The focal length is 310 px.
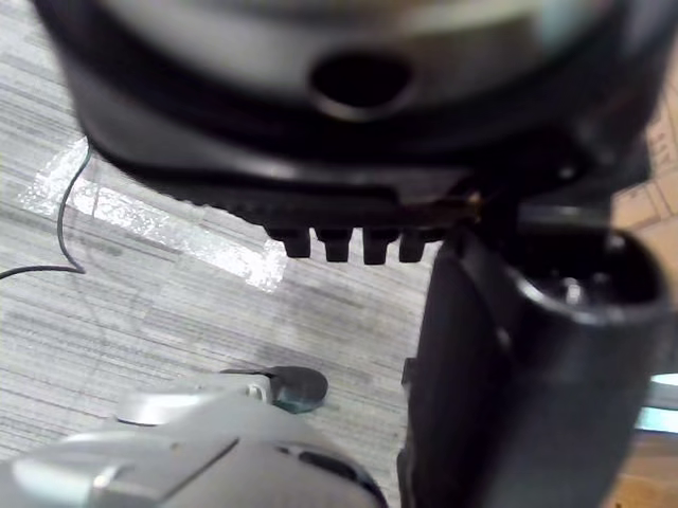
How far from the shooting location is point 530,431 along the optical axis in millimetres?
55

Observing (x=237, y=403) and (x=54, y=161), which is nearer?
(x=237, y=403)

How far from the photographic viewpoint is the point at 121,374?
18.92 inches

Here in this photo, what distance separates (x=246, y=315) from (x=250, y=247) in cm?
12.8

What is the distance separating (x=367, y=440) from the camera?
56.8cm

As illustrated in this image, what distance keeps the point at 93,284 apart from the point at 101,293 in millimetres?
19

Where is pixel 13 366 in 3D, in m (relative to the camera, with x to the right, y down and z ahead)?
(-0.490, 0.138, 0.443)

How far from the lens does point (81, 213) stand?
515 mm

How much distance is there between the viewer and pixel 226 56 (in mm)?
46

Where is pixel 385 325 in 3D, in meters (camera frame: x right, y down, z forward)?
(0.063, 0.109, 0.631)

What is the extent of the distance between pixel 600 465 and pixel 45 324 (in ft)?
2.14

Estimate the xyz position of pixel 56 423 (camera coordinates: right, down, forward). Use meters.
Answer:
(-0.426, 0.219, 0.446)

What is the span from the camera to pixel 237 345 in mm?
535

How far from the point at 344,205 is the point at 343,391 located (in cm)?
55.9

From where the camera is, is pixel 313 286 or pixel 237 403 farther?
pixel 313 286

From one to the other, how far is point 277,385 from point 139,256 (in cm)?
31.5

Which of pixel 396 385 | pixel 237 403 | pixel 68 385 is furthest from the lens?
pixel 396 385

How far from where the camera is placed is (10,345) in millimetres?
447

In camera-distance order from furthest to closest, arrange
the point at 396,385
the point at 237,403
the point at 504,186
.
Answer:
the point at 396,385 > the point at 237,403 > the point at 504,186

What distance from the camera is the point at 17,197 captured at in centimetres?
48.9

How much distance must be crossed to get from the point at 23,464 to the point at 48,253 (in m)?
0.58

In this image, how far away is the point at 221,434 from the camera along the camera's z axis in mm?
169

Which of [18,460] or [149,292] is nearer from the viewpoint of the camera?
[18,460]
